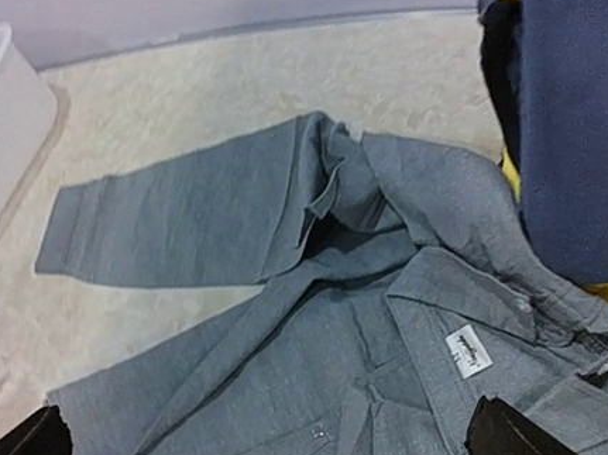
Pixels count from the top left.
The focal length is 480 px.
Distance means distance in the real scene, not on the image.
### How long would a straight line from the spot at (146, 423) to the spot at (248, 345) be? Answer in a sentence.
The actual distance between the spot at (146, 423) and the spot at (248, 345) is close to 0.117 m.

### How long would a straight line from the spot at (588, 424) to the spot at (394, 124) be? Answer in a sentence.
The actual distance between the spot at (588, 424) and the spot at (394, 124) is close to 0.301 m.

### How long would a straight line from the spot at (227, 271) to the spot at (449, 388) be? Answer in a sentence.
The actual distance between the spot at (227, 271) and the spot at (449, 388) is close to 0.212 m.

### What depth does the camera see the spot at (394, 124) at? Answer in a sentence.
The camera sees the spot at (394, 124) at a depth of 0.431 m.

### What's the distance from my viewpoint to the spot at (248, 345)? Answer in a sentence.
The spot at (248, 345) lies at roughly 0.363 m from the camera.

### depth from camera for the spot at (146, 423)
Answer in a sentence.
In camera coordinates, the spot at (146, 423) has a depth of 0.370 m.

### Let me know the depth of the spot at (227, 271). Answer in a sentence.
In this image, the depth of the spot at (227, 271) is roughly 0.417 m.

